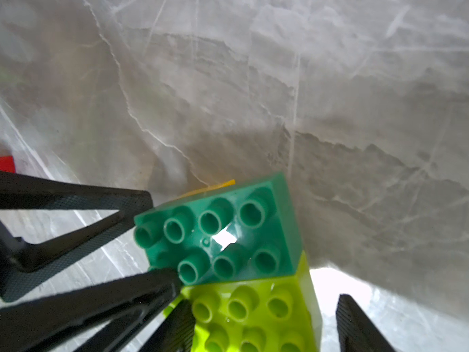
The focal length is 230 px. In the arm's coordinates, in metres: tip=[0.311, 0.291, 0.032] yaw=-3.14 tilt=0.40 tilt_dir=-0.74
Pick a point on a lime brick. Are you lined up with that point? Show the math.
Lime brick: at (252, 320)
Spot straight below the gripper: (260, 311)
Error right in the image ≈ 0.000 m
Error up in the image ≈ 0.003 m
Image right, in the arm's axes = (cos(yaw), sin(yaw)) = (cos(-3.14), sin(-3.14)) = (-1.000, -0.002)
Image up, in the arm's axes = (-sin(yaw), cos(yaw)) = (0.002, -1.000)
Move = error right * image right + error up * image up = 0.000 * (-1.000, -0.002) + 0.003 * (0.002, -1.000) = (0.000, -0.003) m
Goal = tip + move = (0.311, 0.291) + (0.000, -0.003) = (0.311, 0.288) m
Length of the move = sqrt(0.000^2 + (-0.003)^2) = 0.003 m
Lined up (within 0.02 m)? 0.003 < 0.02, so yes
